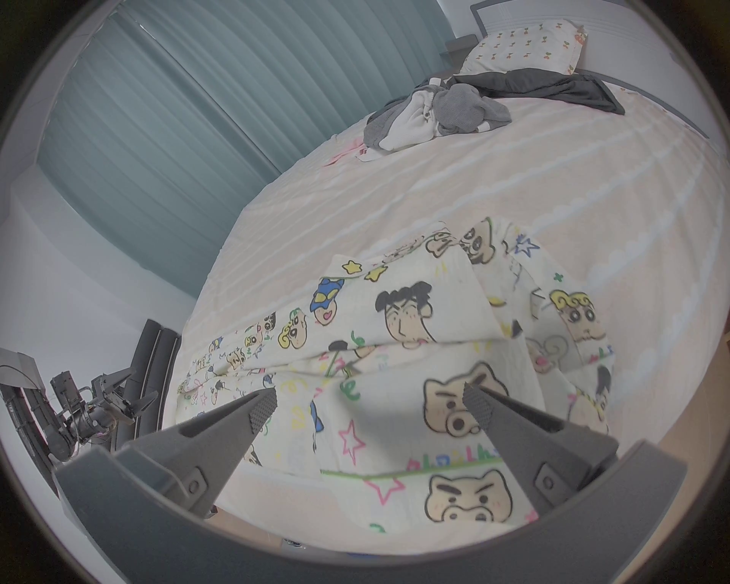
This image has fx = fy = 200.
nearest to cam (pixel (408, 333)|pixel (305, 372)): pixel (408, 333)
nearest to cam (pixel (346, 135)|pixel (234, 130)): pixel (346, 135)
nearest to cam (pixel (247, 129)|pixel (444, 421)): pixel (444, 421)
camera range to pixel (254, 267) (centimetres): 43.3
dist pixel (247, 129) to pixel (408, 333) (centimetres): 160.2
